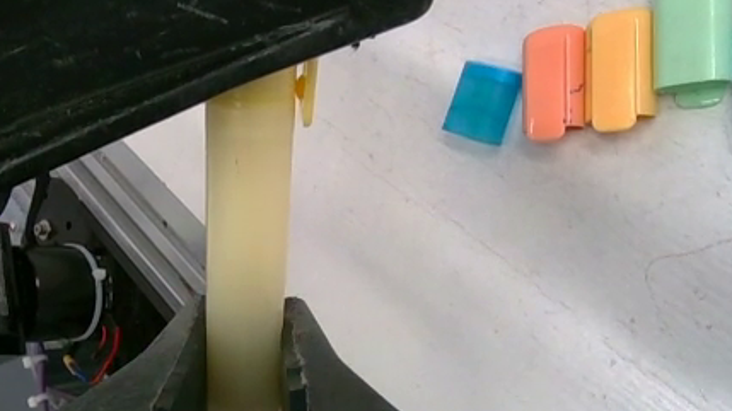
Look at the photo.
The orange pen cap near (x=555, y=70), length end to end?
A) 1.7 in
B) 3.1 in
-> A)
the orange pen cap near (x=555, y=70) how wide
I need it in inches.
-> 0.8 in
